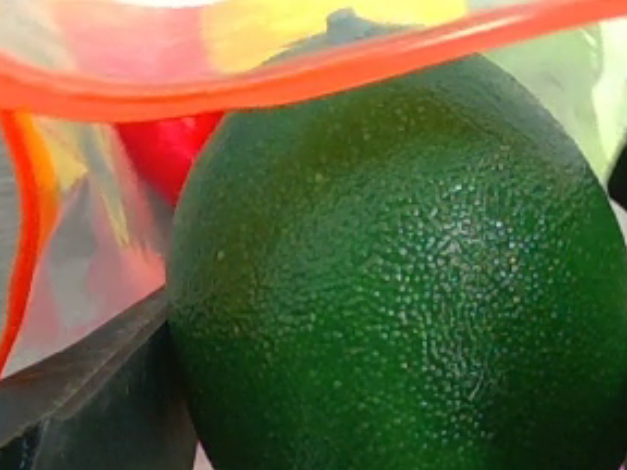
Query: How far away does point 249,427 sit from the point where this was shot? Answer in a sentence.
Result: Seen from the camera, point 249,427 lies at a depth of 4.3 inches.
Query: What depth would a depth sensor at the camera report for point 410,99? Tell me briefly.
Result: Point 410,99 sits 4.3 inches from the camera.
Query: Estimate depth: the glossy dark-green rounded toy fruit at pixel 406,338. Answer in a sentence.
Result: The distance between the lens and the glossy dark-green rounded toy fruit at pixel 406,338 is 3.9 inches.
Query: What's the spatial distance between the glossy dark-green rounded toy fruit at pixel 406,338 and point 410,99? Answer in a sentence.
Result: distance from the glossy dark-green rounded toy fruit at pixel 406,338 to point 410,99 is roughly 1.2 inches
Query: So how far is point 453,320 from point 351,349? Answer in a sentence.
Result: Point 351,349 lies at a distance from point 453,320 of about 0.5 inches.
